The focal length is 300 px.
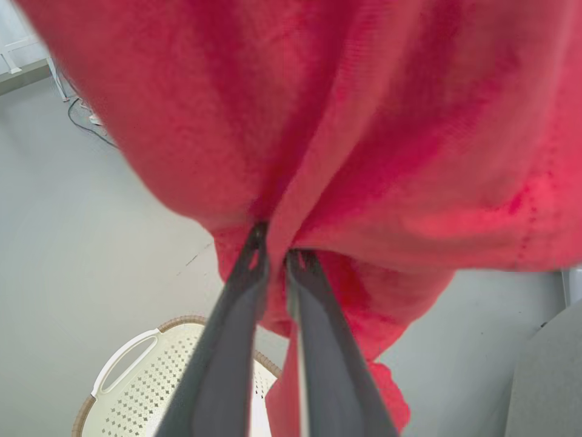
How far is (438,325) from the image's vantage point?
0.606m

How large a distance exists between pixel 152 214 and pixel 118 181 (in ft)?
0.766

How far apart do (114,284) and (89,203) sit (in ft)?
1.146

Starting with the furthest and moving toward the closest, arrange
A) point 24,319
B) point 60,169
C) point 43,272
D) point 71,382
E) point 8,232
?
point 60,169, point 8,232, point 43,272, point 24,319, point 71,382

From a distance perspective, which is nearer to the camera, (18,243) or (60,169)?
(18,243)

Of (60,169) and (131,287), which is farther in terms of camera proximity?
(60,169)

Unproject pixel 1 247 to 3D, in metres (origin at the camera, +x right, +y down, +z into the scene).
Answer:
(-0.780, 0.080, 0.738)

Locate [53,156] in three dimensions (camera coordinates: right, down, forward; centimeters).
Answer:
(-89.4, -23.1, 105.2)

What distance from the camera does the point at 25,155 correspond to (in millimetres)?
1065

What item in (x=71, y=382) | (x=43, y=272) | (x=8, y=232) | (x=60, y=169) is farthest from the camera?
(x=60, y=169)

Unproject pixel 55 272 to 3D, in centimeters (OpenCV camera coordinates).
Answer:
(-57.9, 13.2, 69.1)

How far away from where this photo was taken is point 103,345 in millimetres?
570

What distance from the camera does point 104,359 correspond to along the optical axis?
0.546 metres

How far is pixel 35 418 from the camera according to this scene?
0.470m

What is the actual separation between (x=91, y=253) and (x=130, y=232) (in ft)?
0.352

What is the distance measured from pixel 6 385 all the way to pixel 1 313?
182mm

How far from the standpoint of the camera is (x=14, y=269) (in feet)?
2.265

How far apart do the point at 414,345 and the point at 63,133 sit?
1.455 metres

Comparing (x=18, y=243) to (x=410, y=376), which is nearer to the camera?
(x=410, y=376)

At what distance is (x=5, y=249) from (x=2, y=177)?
0.414 meters

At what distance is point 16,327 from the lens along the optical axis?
58.5 centimetres

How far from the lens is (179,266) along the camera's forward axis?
2.338ft

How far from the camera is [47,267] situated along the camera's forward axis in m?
0.701
